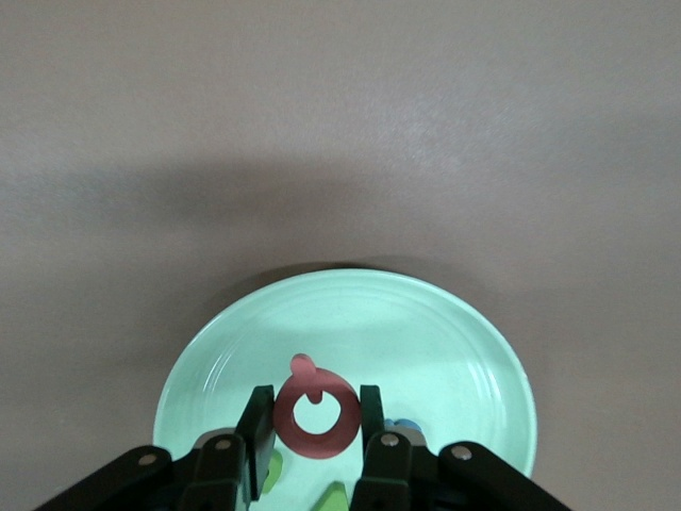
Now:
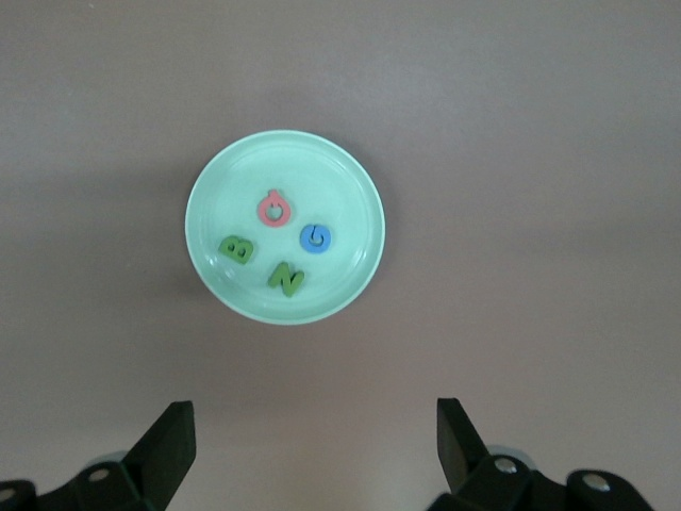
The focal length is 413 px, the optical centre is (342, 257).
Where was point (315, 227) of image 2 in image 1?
[397, 423]
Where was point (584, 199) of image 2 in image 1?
out of view
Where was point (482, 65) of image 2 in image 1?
out of view
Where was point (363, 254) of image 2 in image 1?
hidden
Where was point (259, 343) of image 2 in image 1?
out of view
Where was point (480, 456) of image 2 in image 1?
on the gripper
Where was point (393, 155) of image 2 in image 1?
[541, 295]
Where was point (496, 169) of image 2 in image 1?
out of view
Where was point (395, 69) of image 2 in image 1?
[554, 141]
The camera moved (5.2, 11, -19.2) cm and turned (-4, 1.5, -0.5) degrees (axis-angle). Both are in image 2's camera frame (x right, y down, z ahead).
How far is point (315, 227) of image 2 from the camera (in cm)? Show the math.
Match in image 1: (397, 423)
Lens distortion: small
Without the rotation = (397, 423) rotated by (4, -1.5, 0.5) degrees = (384, 390)
Parallax in y = 390 - 227 = 163 px
Pixels from centre = 390 - 257 = 133 px
Depth = (focal length * move down - pixels from centre * move ahead) / parallax = (413 * 11 - 133 * (-19.2)) / 163 = (4543 - (-2553.6)) / 163 = 7096.6 / 163 = 43.5 cm
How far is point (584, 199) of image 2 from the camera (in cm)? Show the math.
Match in image 1: out of view, so can't triangulate
Depth: about 44.5 cm
